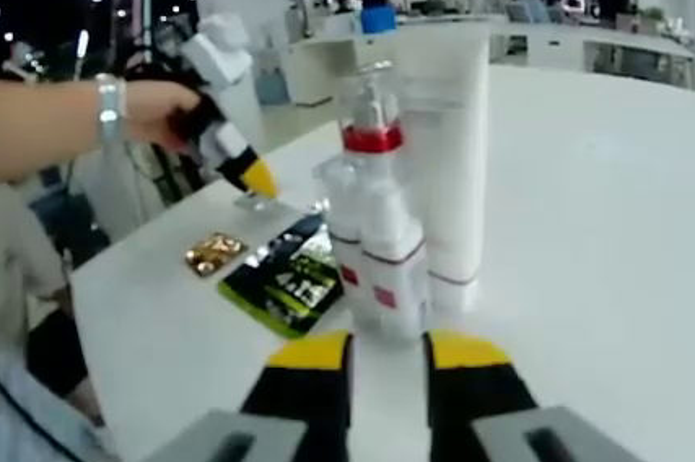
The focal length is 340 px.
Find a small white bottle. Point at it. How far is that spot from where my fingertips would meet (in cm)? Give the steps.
Where the fingertips would meet: at (416, 324), depth: about 12.8 cm
Small white bottle: at (393, 233), depth: about 17.1 cm
Ahead = object depth - fingertip depth = 17.1 - 12.8 = 4.3 cm
Right of the fingertips: about -0.9 cm
Down from the fingertips: about -3.1 cm
Straight-line distance = sqrt(ahead^2 + right^2 + down^2) = sqrt(4.3^2 + (-0.9)^2 + (-3.1)^2) = 5.4 cm
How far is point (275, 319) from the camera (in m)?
0.247
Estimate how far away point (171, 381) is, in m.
0.190
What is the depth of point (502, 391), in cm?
7.4
